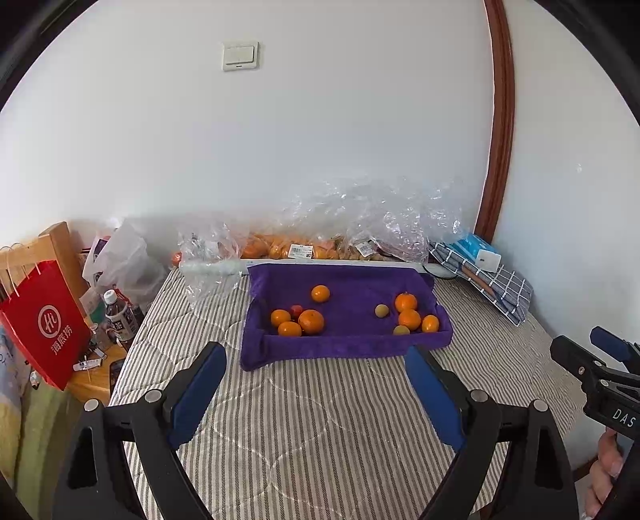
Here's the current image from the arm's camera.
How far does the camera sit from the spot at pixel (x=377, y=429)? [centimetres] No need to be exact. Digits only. 26
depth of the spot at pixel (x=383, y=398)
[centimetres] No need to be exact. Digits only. 30
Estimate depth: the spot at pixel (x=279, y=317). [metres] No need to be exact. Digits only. 0.39
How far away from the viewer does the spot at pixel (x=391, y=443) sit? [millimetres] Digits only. 242
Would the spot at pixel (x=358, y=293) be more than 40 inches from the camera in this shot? No.
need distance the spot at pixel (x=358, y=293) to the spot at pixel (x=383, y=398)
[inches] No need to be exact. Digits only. 9
